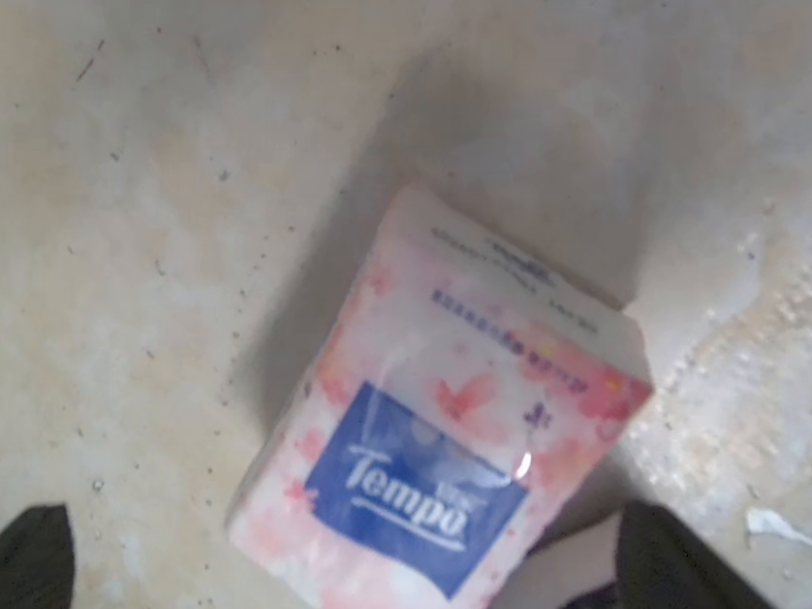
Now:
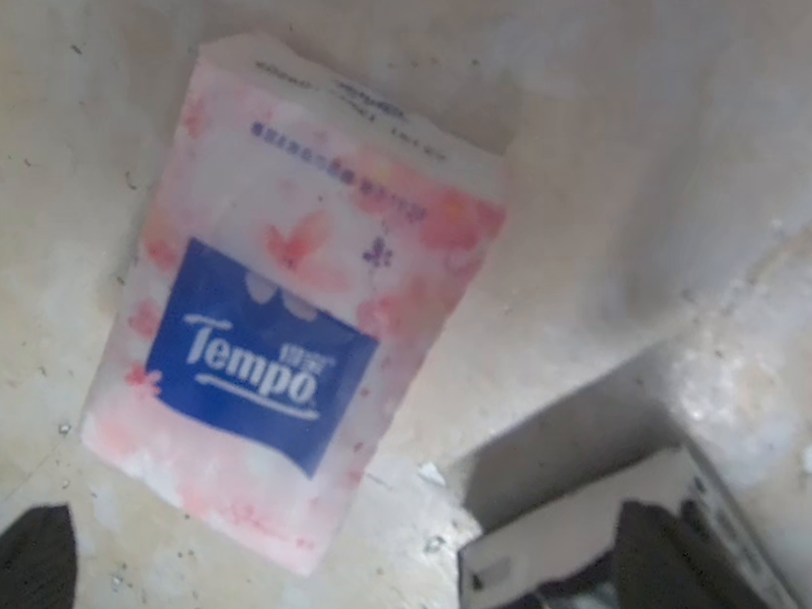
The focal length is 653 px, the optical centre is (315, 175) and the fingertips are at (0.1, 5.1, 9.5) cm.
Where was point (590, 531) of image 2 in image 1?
[558, 583]
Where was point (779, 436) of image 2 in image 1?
[724, 499]
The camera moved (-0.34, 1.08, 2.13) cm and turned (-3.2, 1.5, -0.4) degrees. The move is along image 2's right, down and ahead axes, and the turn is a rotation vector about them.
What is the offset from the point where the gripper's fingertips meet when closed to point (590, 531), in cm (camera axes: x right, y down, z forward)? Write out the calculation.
Match in image 1: (558, 583)
Lens distortion: small
Without the rotation = (558, 583) rotated by (3.2, -1.5, 0.4) degrees = (529, 532)
Shift in x = 529 - 590 = -61 px
Pixels from centre = 529 - 315 = 214 px
Depth = (focal length * move right - pixels from centre * move ahead) / shift = (653 * (-0.34) - 214 * 2.13) / (-61) = (-222.02 - 455.82) / (-61) = -677.84 / (-61) = 11.1 cm
Right of the camera ~ 4.7 cm
Down from the camera ~ 5.7 cm
Offset = (right, down, depth) - fingertips = (4.7, 5.7, 11.1) - (0.1, 5.1, 9.5) = (4.6, 0.6, 1.6) cm
Between the fingers? maybe
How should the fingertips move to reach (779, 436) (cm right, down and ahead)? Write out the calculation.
Match in image 1: (724, 499)
Lens distortion: small
Without the rotation = (724, 499) rotated by (3.2, -1.5, 0.4) degrees = (689, 453)
Shift in x = 689 - 779 = -90 px
Pixels from centre = 689 - 315 = 374 px
Depth = (focal length * move right - pixels from centre * move ahead) / shift = (653 * (-0.34) - 374 * 2.13) / (-90) = (-222.02 - 796.62) / (-90) = -1018.64 / (-90) = 11.3 cm
Right of the camera ~ 8.0 cm
Down from the camera ~ 4.2 cm
Offset = (right, down, depth) - fingertips = (8.0, 4.2, 11.3) - (0.1, 5.1, 9.5) = (7.9, -0.9, 1.8) cm
Between the fingers? no
